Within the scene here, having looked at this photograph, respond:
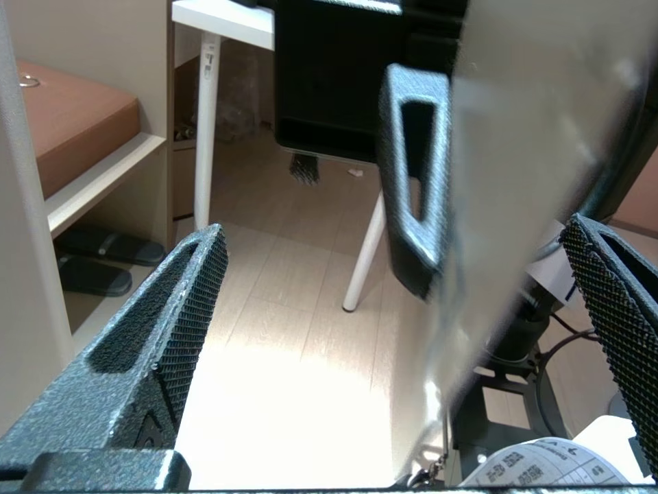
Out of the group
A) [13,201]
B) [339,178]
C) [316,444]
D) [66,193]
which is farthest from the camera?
[339,178]

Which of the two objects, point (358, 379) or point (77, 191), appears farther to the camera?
point (358, 379)

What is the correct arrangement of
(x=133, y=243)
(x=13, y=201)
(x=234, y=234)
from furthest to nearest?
1. (x=234, y=234)
2. (x=133, y=243)
3. (x=13, y=201)

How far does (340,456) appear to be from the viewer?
39.48 inches

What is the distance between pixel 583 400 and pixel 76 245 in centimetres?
149.2

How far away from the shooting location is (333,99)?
0.548 feet

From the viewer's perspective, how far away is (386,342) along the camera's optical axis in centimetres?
129.6

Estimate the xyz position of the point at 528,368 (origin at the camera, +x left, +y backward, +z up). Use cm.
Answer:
(-24.9, -53.6, -15.2)

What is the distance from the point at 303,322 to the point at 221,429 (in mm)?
383

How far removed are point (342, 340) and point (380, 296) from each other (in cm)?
24.1

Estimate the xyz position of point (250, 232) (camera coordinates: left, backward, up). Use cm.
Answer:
(26.2, -153.0, 4.6)

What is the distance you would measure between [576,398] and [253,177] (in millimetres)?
1366

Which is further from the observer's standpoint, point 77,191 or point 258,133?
point 258,133

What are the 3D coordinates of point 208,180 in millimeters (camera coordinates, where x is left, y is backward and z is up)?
(306, -1168, 169)

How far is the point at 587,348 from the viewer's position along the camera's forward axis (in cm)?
145.7

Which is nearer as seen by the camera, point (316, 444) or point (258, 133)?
point (316, 444)

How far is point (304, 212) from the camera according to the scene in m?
1.695

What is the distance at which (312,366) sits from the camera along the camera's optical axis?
117.3 centimetres

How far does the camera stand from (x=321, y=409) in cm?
108.4

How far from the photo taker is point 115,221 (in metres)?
1.244

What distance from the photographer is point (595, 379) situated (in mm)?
1350

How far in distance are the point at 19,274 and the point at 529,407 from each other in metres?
0.539

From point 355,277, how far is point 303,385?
0.330 metres
